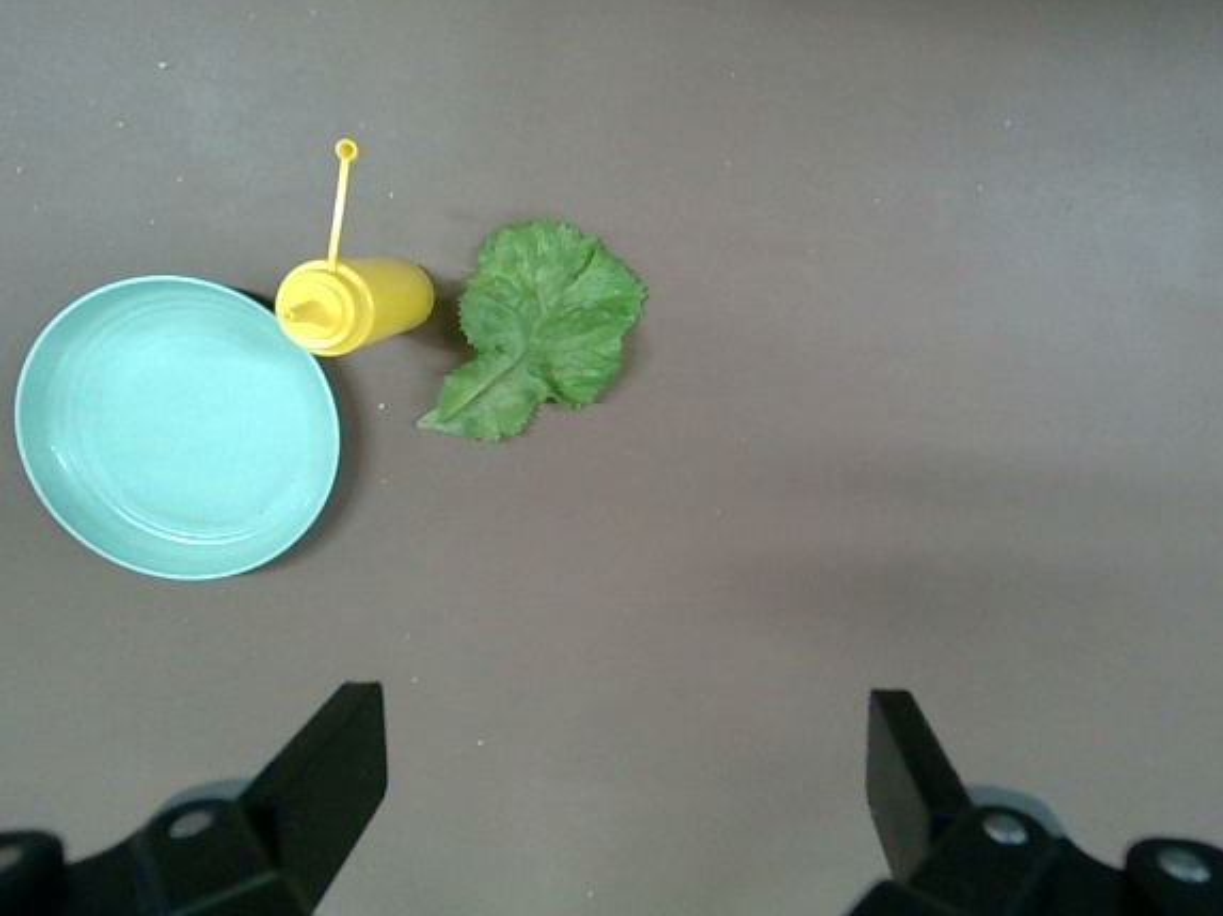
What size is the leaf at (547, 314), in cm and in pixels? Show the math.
True size ≈ 14.4 cm
Edges: (505, 437), (576, 231)
Size in the image = √((576 - 505)² + (437 - 231)²) = 218 px
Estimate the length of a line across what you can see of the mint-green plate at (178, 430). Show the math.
True size ≈ 19.9 cm
Edges: (62, 314), (291, 543)
Size in the image = √((291 - 62)² + (543 - 314)²) = 324 px
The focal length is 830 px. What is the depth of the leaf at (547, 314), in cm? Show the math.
Distance from the camera = focal length × true size / size in the image = 830 × 14.4 / 218 = 54.8 cm
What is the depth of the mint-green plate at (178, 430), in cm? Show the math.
Distance from the camera = focal length × true size / size in the image = 830 × 19.9 / 324 = 51.0 cm
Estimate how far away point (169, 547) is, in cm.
54.2
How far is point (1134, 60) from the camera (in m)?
0.55
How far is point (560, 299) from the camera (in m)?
0.54
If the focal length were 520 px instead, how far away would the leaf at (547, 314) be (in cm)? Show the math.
Distance from the camera = focal length × true size / size in the image = 520 × 14.4 / 218 = 34.3 cm
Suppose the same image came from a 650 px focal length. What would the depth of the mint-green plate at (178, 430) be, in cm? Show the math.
Distance from the camera = focal length × true size / size in the image = 650 × 19.9 / 324 = 39.9 cm
